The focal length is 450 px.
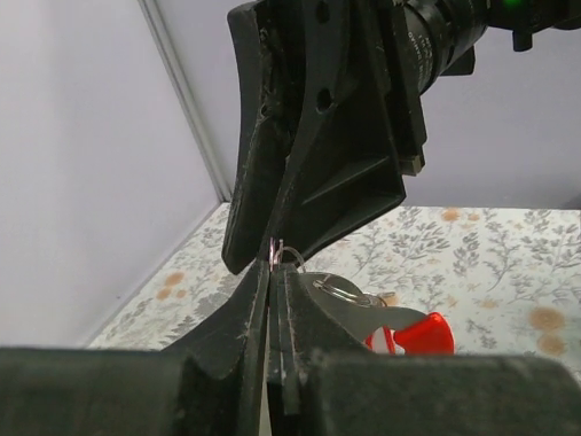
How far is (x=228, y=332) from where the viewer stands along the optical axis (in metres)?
0.086

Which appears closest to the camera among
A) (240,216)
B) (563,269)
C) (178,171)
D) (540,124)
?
(240,216)

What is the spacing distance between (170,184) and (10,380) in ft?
3.110

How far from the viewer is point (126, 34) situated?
835 millimetres

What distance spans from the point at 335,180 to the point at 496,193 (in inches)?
27.46

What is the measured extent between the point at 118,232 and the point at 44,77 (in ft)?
0.972

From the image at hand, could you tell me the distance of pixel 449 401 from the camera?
0.104ft

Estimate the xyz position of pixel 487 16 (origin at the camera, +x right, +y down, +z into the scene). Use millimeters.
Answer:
(109, -112, 248)

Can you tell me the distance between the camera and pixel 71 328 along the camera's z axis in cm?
75.7

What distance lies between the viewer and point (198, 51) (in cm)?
89.5

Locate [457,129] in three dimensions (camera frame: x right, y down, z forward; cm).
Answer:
(28.5, -15.1, 76.4)

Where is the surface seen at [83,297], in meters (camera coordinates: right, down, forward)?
(-0.367, 0.141, 0.776)

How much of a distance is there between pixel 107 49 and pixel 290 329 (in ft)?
2.795

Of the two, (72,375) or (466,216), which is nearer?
(72,375)

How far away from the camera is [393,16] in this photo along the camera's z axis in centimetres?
17.6

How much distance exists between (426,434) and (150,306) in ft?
2.675

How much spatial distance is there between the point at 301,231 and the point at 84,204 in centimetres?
68.9

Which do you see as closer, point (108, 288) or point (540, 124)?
point (540, 124)

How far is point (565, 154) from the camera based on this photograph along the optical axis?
715mm

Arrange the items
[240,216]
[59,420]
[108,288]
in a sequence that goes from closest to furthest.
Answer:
[59,420], [240,216], [108,288]

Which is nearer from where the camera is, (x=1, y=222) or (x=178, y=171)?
(x=1, y=222)

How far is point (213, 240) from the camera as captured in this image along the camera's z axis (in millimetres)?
917

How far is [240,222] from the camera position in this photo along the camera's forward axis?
7.91 inches
